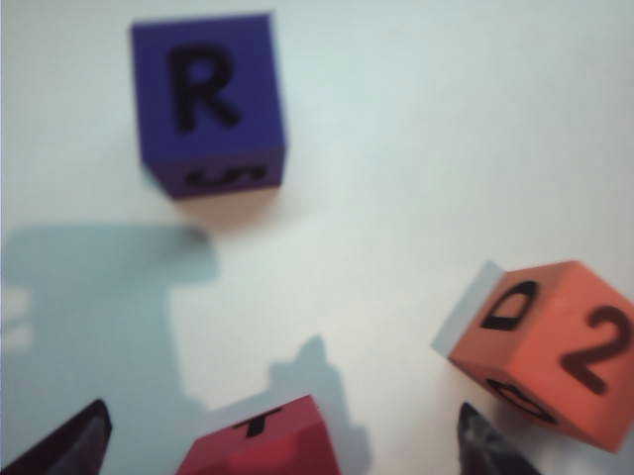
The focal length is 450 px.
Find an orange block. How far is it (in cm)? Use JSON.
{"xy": [547, 343], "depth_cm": 16.0}
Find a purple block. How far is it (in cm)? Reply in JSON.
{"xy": [208, 99], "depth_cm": 15.5}
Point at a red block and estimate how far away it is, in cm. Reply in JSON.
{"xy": [284, 440], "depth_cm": 14.3}
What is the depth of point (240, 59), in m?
0.16
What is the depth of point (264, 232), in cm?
20.2
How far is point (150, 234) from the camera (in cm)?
19.6
